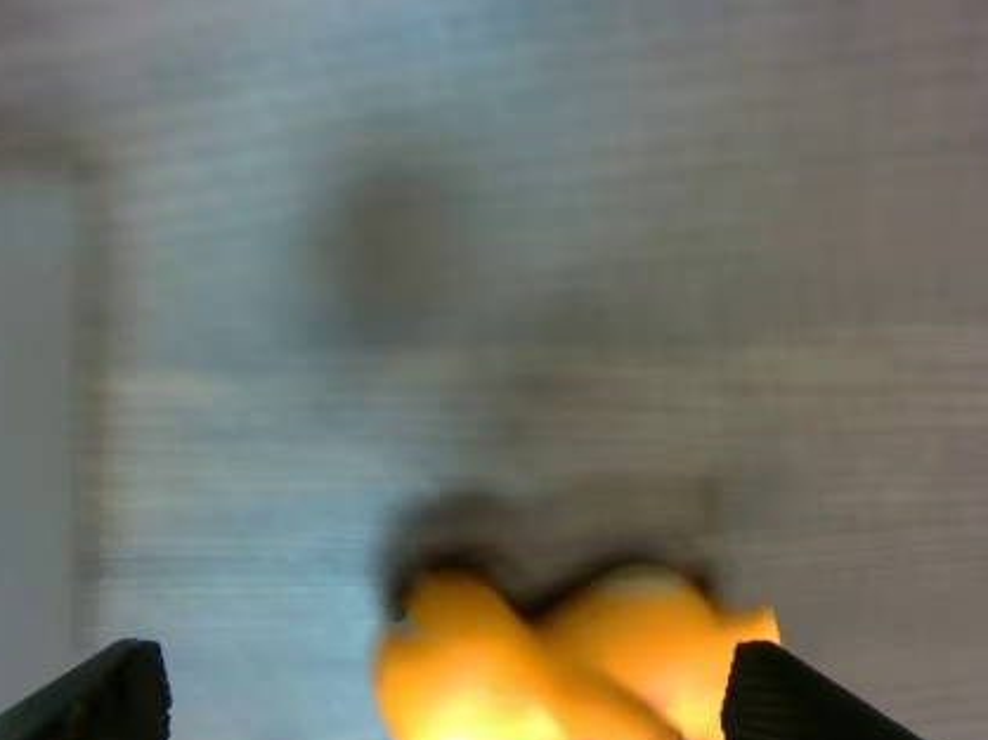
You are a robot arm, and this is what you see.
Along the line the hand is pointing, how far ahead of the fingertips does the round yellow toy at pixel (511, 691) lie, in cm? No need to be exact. 12 cm
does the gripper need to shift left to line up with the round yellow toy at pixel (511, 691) nope
